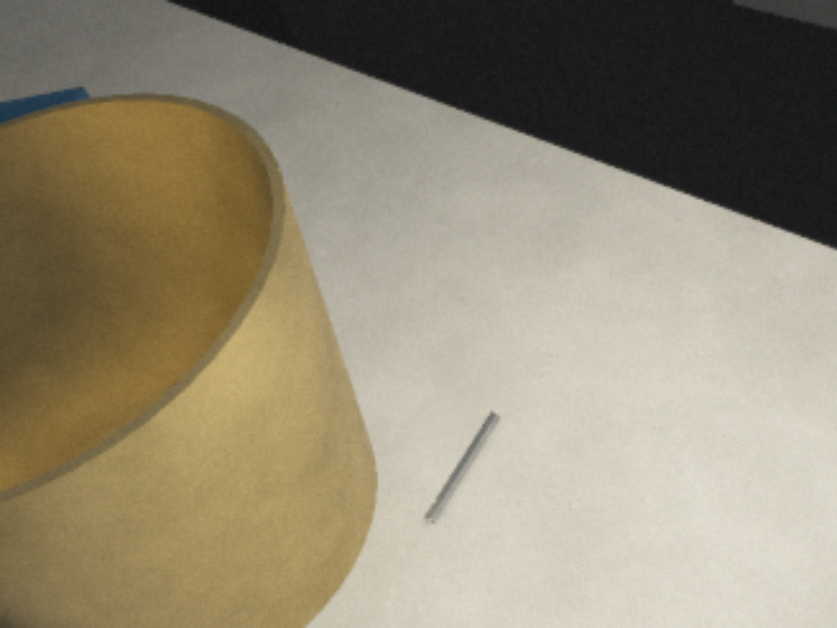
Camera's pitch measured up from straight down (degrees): 45°
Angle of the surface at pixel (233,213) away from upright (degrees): 5°
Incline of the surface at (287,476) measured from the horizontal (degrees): 84°
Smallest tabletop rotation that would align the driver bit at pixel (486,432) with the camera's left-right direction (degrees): 58°
